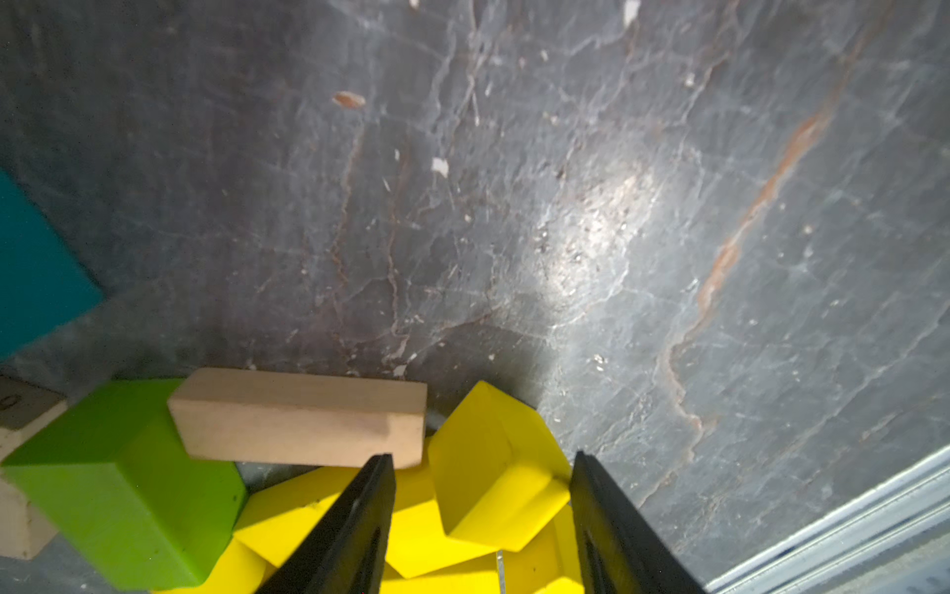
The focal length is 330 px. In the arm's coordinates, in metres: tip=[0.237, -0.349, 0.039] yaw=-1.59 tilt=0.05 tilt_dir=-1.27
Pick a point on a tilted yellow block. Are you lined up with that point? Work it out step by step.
Tilted yellow block: pixel (493, 464)
Where the gripper would land: (479, 476)
Offset right in the picture ≈ 0.004 m
Offset up in the picture ≈ 0.008 m
Picture right, in the arm's axes = (cos(yaw), sin(yaw)) = (cos(-1.59), sin(-1.59)) = (-0.019, -1.000)
Picture up, in the arm's axes = (-sin(yaw), cos(yaw)) = (1.000, -0.019)
Move = offset right × picture right + offset up × picture up = 0.004 × (-0.019, -1.000) + 0.008 × (1.000, -0.019) = (0.008, -0.004) m
New position = tip + move = (0.237, -0.349) + (0.008, -0.004) = (0.245, -0.353) m
Distance to move = √(0.008² + (-0.004)²) = 0.009 m
Lined up (within 0.02 m)? 0.009 < 0.02, so yes
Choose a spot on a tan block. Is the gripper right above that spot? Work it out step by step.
Tan block: pixel (299, 415)
Where the gripper would land: (479, 476)
Offset right in the picture ≈ -0.052 m
Offset up in the picture ≈ 0.013 m
Picture right, in the arm's axes = (cos(yaw), sin(yaw)) = (cos(-1.59), sin(-1.59)) = (-0.019, -1.000)
Picture up, in the arm's axes = (-sin(yaw), cos(yaw)) = (1.000, -0.019)
Move = offset right × picture right + offset up × picture up = -0.052 × (-0.019, -1.000) + 0.013 × (1.000, -0.019) = (0.014, 0.052) m
New position = tip + move = (0.237, -0.349) + (0.014, 0.052) = (0.251, -0.297) m
Distance to move = √(0.014² + 0.052²) = 0.054 m
Lined up (within 0.02 m)? 0.054 ≥ 0.02, so no
